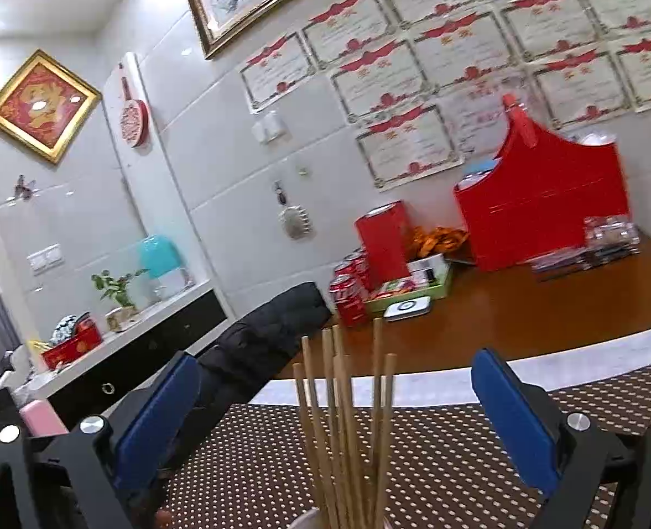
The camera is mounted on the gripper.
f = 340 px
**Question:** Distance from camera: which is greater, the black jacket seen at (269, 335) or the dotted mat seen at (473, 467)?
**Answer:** The black jacket.

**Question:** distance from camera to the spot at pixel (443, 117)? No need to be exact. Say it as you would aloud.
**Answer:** Eighty-two centimetres.

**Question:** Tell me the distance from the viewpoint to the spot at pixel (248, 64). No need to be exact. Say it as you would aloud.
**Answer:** One hundred centimetres.

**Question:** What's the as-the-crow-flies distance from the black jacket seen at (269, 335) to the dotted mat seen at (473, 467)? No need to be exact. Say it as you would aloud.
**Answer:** Fifty-nine centimetres.

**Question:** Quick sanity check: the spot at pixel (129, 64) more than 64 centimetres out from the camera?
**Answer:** Yes.

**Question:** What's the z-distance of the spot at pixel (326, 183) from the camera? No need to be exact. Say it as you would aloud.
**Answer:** One hundred five centimetres.

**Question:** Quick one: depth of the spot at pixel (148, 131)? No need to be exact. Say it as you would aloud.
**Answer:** One hundred twenty-eight centimetres.

